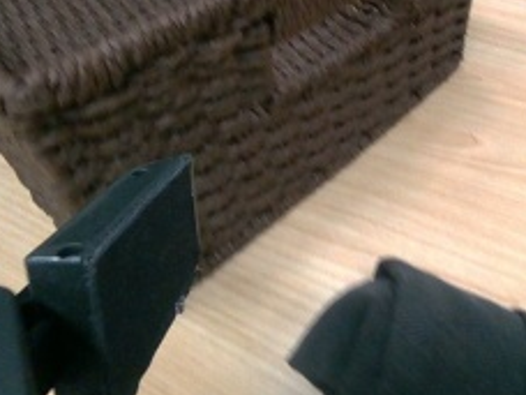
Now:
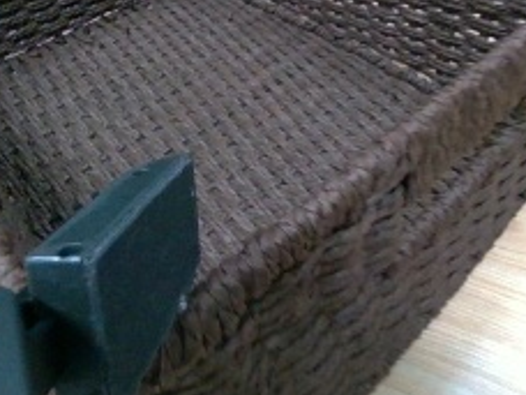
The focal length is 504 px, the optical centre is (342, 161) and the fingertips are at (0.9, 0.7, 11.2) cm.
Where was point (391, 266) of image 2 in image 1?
[269, 100]
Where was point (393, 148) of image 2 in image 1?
out of view
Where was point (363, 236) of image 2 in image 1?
[232, 53]
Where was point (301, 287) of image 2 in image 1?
[176, 73]
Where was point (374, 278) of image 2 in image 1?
[254, 107]
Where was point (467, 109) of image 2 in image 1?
out of view
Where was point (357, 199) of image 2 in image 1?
[220, 13]
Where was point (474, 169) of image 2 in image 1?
[349, 42]
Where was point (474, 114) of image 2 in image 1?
out of view
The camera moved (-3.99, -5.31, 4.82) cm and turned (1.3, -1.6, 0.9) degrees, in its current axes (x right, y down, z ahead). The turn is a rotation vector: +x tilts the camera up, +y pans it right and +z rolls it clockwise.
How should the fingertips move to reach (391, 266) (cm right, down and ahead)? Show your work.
In image 1: (269, 100)
Lens distortion: small
Without the rotation = (269, 100) rotated by (-1.3, 1.6, -0.9) degrees = (283, 113)
Disparity in y = 113 − 266 = -153 px
Pixels from centre = 113 − 161 = -48 px
Depth = (focal length × move down − pixels from centre × move ahead) / disparity = (504 × (-5.31) − (-48) × 4.82) / (-153) = (-2676.24 − (-231.36)) / (-153) = -2444.88 / (-153) = 16.0 cm
Right of the camera = (x − centre x) × depth / focal length = (391 − 342) × 16.0 / 504 = 1.6 cm
Down from the camera = (y − centre y) × depth / focal length = (266 − 161) × 16.0 / 504 = 3.3 cm
Offset = (right, down, depth) − fingertips = (1.6, 3.3, 16.0) − (0.9, 0.7, 11.2) = (0.7, 2.6, 4.8) cm
Is that point where the fingertips would close? no
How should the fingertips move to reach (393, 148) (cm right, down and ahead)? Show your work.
In image 1: out of view, so can't triangulate
Depth by eye ≈ 12.1 cm
Right of the camera = (x − centre x) × depth / focal length = (393 − 342) × 12.1 / 504 = 1.2 cm
Down from the camera = (y − centre y) × depth / focal length = (148 − 161) × 12.1 / 504 = -0.3 cm
Offset = (right, down, depth) − fingertips = (1.2, -0.3, 12.1) − (0.9, 0.7, 11.2) = (0.3, -1.0, 0.9) cm
Is that point where the fingertips would close? maybe
